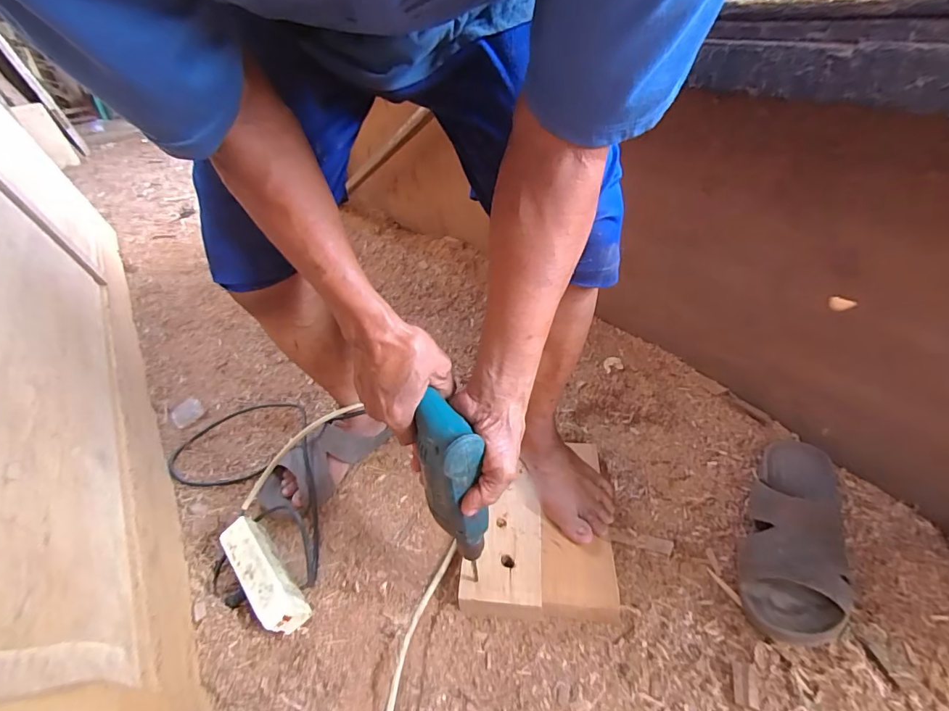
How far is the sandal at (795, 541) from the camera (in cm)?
59.1
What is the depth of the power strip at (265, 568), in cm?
57.3
